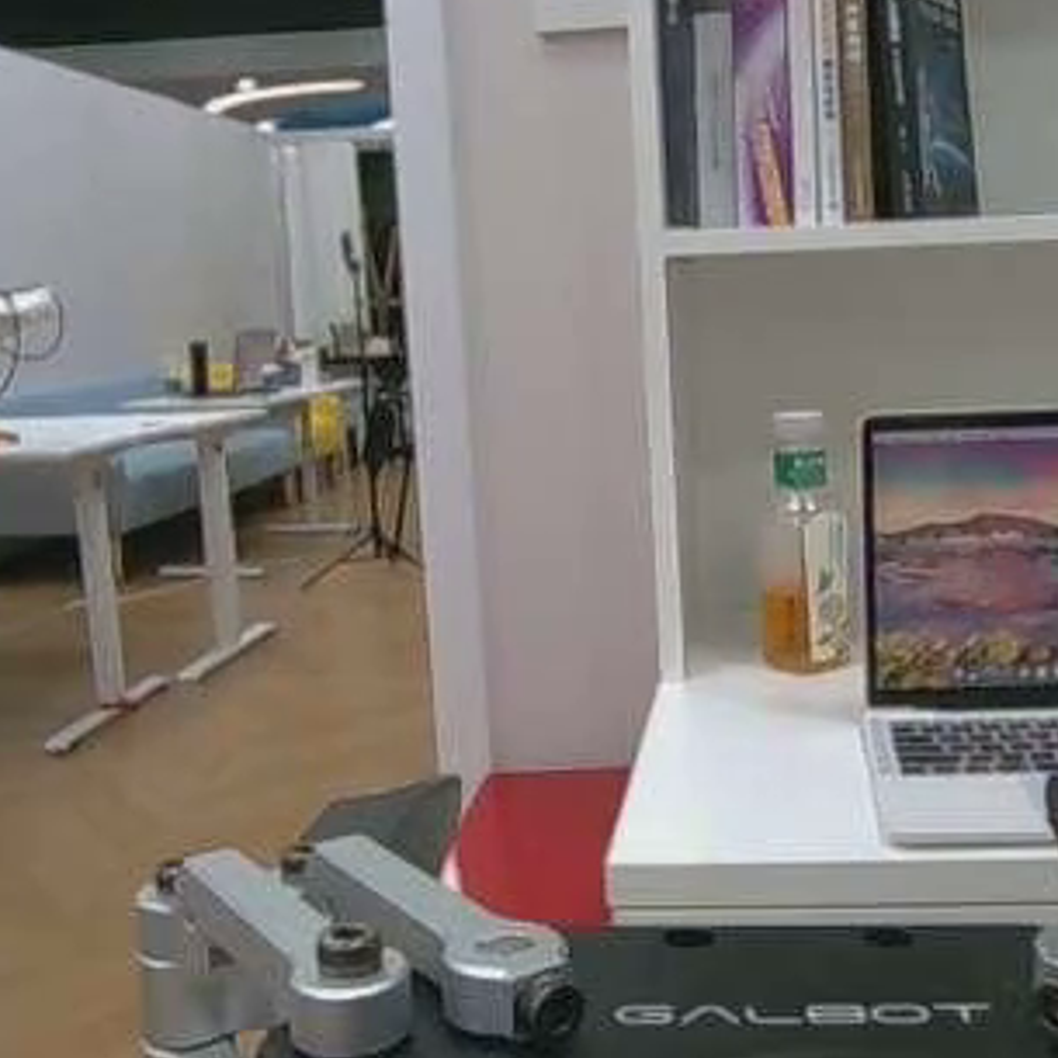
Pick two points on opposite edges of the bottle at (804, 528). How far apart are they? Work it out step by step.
True span ~ 20.0 cm
Opposite edges: (804, 411), (804, 671)
Apparent span = 671 - 411 = 260 px
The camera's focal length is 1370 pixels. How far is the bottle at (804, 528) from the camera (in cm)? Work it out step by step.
Distance = focal length * true span / apparent span = 1370 * 20.0 / 260 = 105.4 cm
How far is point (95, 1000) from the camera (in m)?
2.12
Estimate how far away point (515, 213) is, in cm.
125.3
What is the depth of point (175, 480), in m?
5.80
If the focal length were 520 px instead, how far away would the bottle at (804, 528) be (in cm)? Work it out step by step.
Distance = focal length * true span / apparent span = 520 * 20.0 / 260 = 40.0 cm
